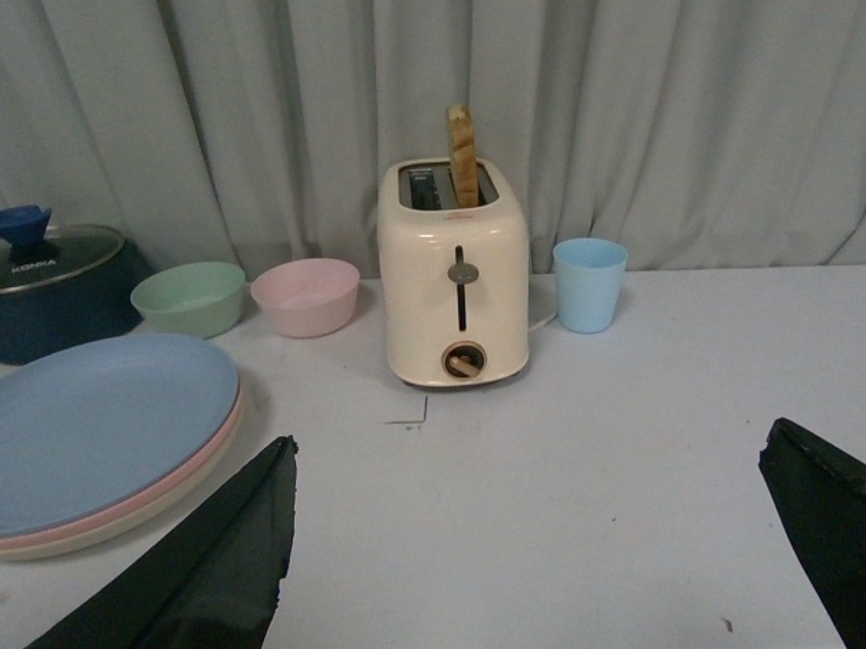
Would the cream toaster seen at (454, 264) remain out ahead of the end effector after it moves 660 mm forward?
no
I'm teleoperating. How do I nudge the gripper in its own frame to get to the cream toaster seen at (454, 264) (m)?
0.014 m to the left; 0.123 m down; 0.331 m forward
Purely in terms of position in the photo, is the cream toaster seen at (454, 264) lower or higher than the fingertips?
higher
